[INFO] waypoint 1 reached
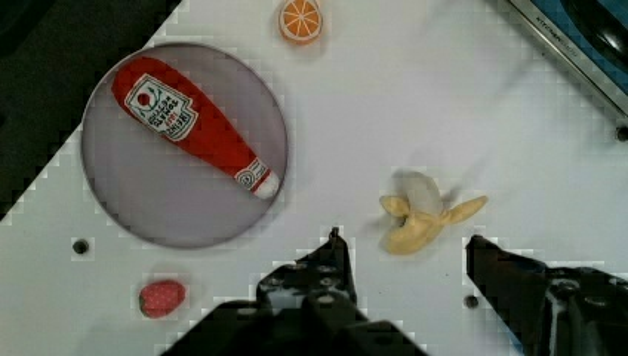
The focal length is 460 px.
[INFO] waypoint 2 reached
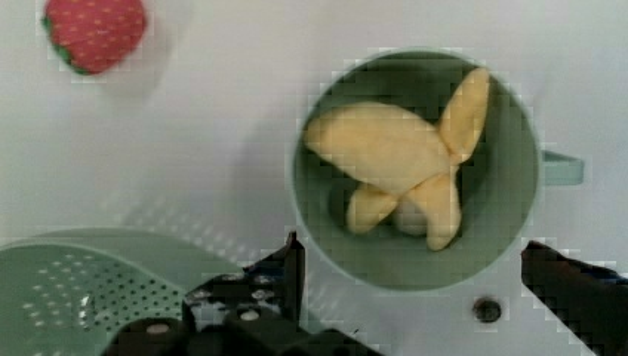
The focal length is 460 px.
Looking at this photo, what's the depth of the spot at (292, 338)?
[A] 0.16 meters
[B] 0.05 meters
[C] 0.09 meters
[C]
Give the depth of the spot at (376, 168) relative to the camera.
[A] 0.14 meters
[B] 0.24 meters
[B]
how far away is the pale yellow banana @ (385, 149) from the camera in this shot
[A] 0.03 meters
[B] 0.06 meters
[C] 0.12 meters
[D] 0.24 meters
[D]
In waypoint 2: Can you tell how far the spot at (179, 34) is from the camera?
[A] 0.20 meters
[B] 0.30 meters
[B]
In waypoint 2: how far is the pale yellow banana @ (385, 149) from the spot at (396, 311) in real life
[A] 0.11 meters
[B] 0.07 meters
[A]
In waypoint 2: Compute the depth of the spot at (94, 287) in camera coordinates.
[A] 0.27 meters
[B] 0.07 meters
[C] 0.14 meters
[A]
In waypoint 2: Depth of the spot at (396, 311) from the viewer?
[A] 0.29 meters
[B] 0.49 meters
[A]
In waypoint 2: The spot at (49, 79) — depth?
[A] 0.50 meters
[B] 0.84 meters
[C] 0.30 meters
[C]
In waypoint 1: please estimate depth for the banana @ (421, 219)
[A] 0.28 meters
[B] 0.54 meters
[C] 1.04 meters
[B]
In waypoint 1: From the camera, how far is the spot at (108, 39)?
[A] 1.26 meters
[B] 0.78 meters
[A]
